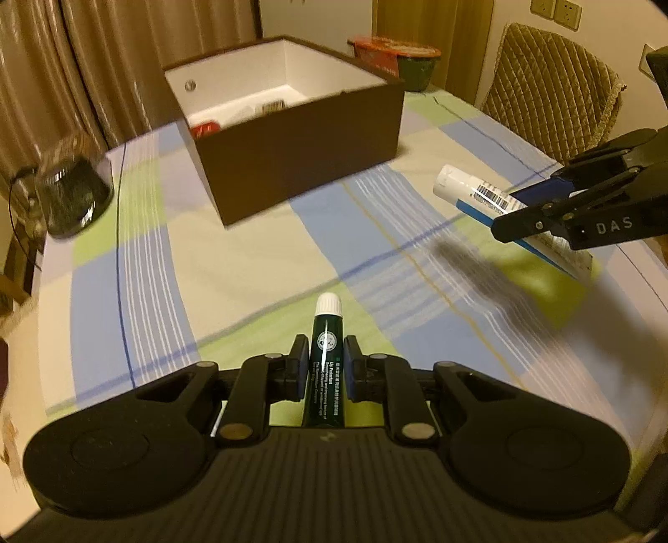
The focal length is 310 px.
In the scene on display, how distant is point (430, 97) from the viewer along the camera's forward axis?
0.52 meters

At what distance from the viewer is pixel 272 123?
25.8cm

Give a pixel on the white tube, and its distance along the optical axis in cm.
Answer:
[476,192], 18.8 cm

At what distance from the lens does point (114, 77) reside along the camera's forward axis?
2.913ft

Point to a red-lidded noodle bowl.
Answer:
(397, 58)

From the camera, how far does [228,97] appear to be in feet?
1.66

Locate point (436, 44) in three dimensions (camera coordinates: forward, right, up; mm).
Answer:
(671, 306, 625)

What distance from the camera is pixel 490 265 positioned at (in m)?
0.28

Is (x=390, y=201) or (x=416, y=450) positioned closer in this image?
(x=416, y=450)

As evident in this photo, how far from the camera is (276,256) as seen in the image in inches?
11.70

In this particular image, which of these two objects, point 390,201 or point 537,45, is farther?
point 537,45

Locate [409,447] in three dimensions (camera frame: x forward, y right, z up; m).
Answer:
(0.055, 0.017, -0.037)

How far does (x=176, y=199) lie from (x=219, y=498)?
37.8cm

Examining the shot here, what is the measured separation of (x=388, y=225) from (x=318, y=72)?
12.33 inches

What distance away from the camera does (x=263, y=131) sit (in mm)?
259

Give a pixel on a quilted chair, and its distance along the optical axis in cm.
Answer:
[550,92], 60.2 cm

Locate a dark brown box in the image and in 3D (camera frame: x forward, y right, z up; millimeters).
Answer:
(292, 163), at (305, -36, 106)

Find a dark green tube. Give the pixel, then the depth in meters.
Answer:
(327, 355), 0.137 meters

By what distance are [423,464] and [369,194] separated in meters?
0.33

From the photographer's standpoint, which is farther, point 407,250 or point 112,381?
point 407,250

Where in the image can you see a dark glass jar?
(75,196)

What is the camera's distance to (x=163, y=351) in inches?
9.37

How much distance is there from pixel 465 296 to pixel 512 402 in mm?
217
